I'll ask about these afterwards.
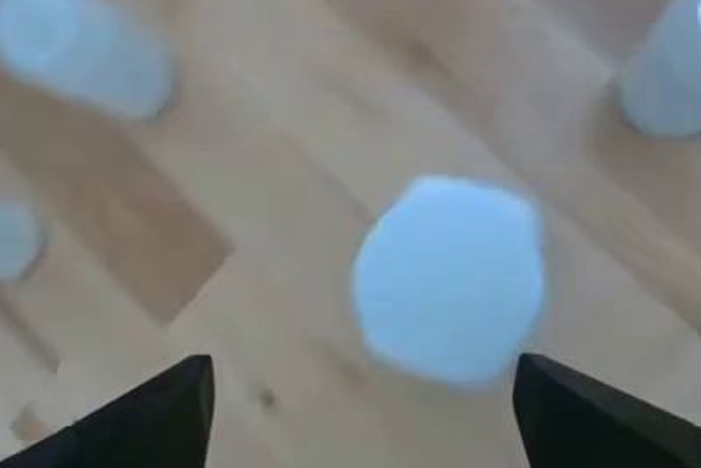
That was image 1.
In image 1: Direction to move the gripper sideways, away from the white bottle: right.
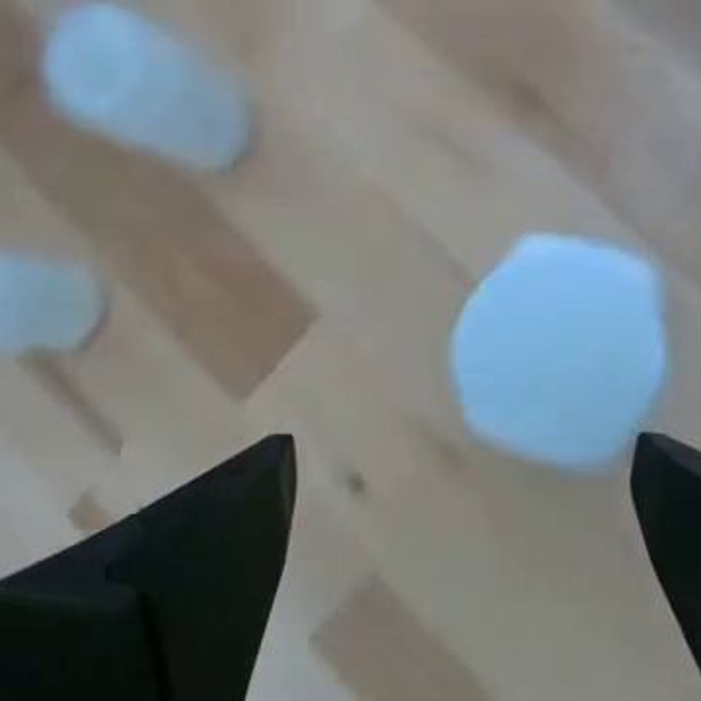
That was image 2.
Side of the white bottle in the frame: left.
